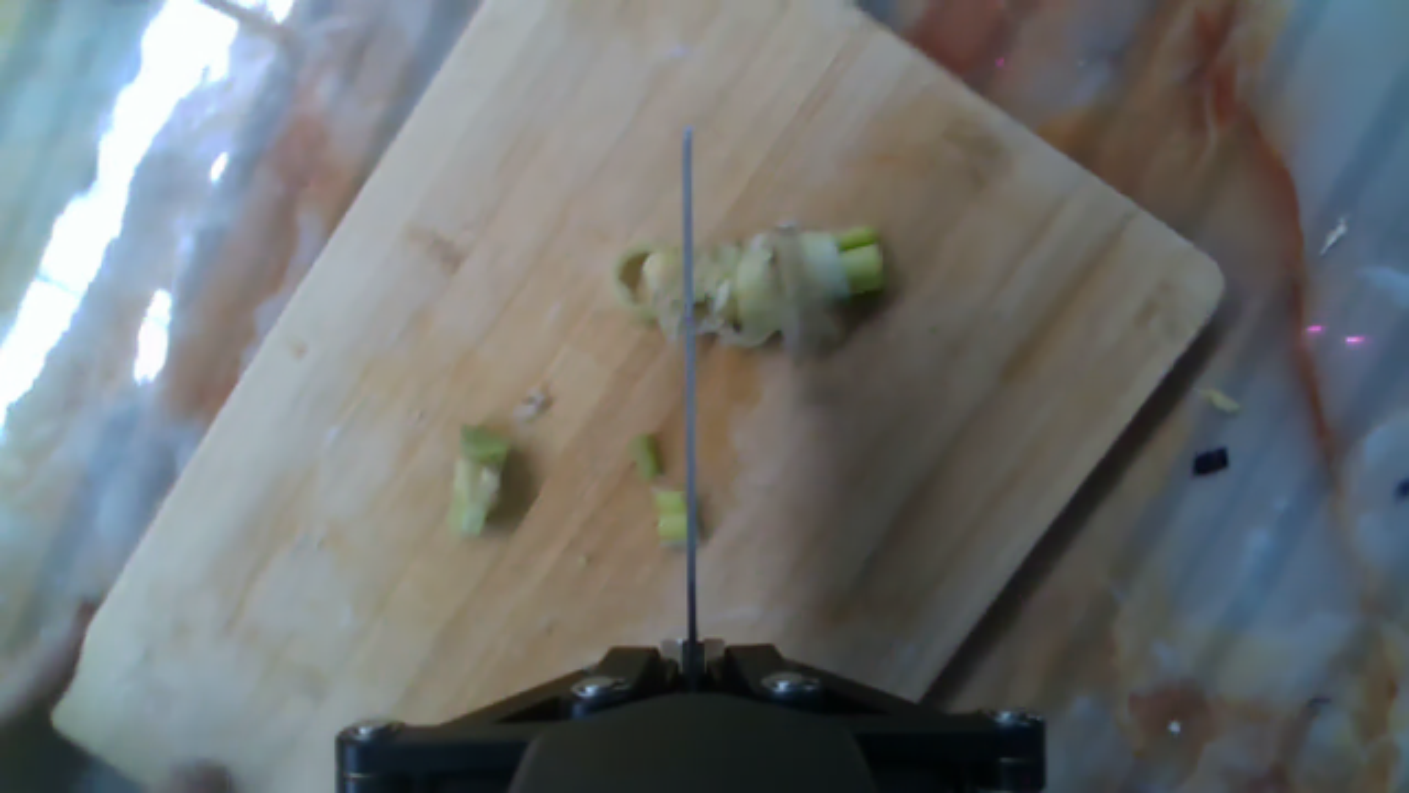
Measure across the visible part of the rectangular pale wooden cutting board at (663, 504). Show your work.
Physical size: about 23.4 cm
Edges: (311, 275), (931, 679)
Apparent size = sqrt((931 - 311)^2 + (679 - 275)^2) = 740 px
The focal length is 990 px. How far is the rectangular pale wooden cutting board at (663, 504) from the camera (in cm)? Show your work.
Distance = focal length * physical size / apparent size = 990 * 23.4 / 740 = 31.3 cm
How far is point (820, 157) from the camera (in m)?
0.304
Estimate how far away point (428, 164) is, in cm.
30.7
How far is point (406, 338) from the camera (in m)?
0.312
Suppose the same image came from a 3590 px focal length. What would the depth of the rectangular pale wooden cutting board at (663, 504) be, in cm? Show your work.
Distance = focal length * physical size / apparent size = 3590 * 23.4 / 740 = 113.5 cm
